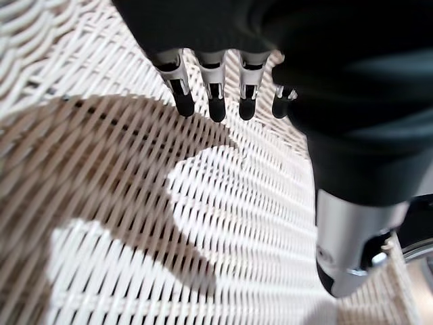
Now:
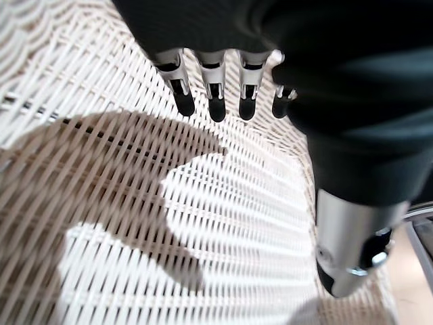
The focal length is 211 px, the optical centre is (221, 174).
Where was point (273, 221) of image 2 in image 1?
[285, 223]
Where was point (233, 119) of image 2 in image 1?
hidden
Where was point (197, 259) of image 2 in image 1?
[208, 261]
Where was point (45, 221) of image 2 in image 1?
[36, 208]
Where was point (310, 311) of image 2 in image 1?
[328, 322]
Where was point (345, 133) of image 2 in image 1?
on the gripper
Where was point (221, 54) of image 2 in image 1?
on the gripper
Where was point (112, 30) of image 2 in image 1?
hidden
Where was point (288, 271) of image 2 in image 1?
[302, 278]
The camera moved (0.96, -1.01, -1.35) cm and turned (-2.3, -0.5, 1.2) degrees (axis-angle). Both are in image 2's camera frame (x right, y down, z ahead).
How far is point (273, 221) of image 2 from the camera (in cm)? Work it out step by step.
In image 1: (285, 223)
Lens distortion: small
Corrected for the turn = (285, 223) rotated by (2.3, 0.5, -1.2) degrees = (287, 213)
Shift in x = 287 - 273 = 14 px
Pixels from centre = 287 - 221 = 66 px
Depth = (focal length · move right - pixels from centre · move ahead) / shift = (211 · 0.96 - 66 · (-1.35)) / 14 = (202.56 - (-89.1)) / 14 = 291.66 / 14 = 20.8 cm
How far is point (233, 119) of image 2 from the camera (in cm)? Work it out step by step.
In image 1: hidden, so can't triangulate
Estimated depth ≈ 21.0 cm
